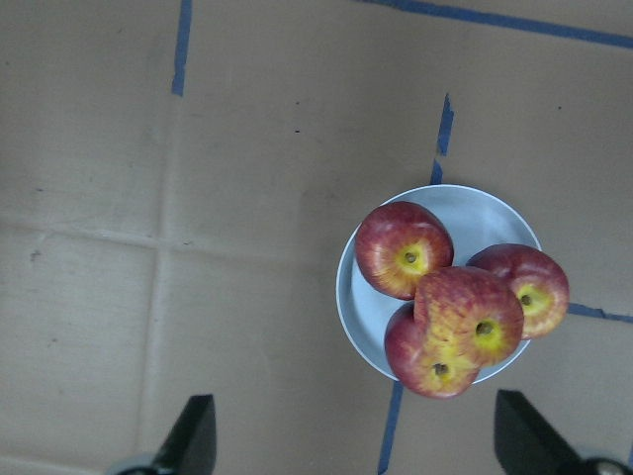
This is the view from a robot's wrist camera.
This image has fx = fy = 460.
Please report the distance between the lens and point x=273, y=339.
42.6cm
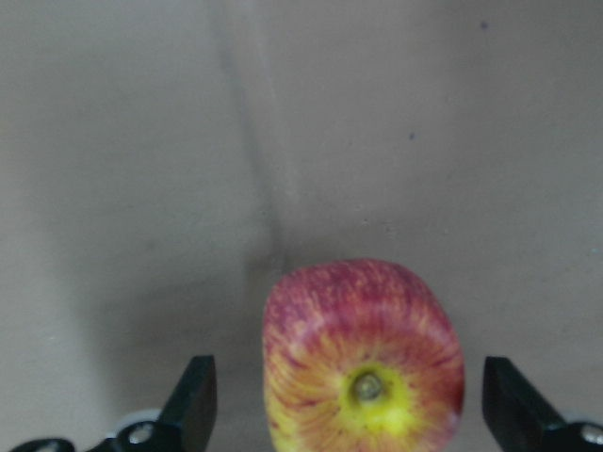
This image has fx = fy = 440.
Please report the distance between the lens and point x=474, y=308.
18.2cm
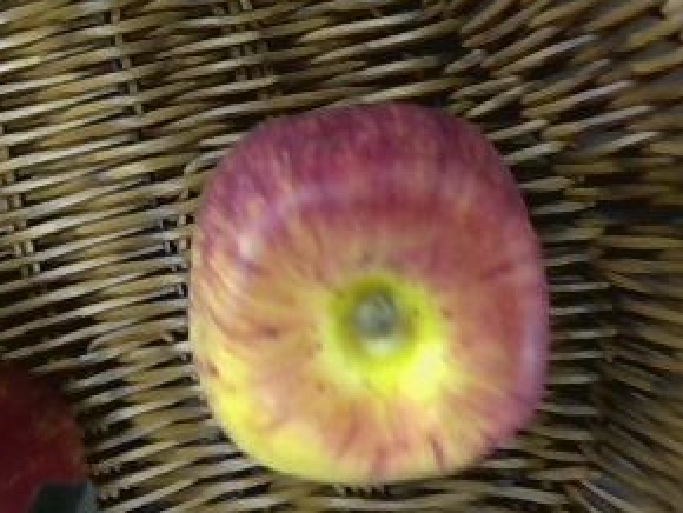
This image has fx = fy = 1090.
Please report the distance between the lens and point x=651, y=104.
20.7cm
